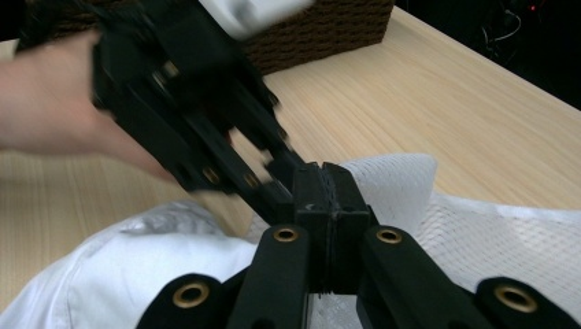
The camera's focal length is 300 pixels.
Quick sanity check: the surface at column 77, row 108 more than 3 inches out from the camera?
Answer:
yep
If I'm looking through this camera, how far away is the surface at column 52, row 141? Reply in plain English.
Answer:
It's 6.4 inches away.
In this image, is the surface at column 36, row 128 over 3 inches away from the camera?
Answer:
yep
Which is nearer to the camera, would you say: the surface at column 347, row 106 or the surface at column 506, row 280? Reply in plain English.
Answer:
That would be the surface at column 506, row 280.
Distance from the surface at column 119, row 166 to the surface at column 226, row 110? Reply in plain English.
Answer:
Just about 6.4 inches.
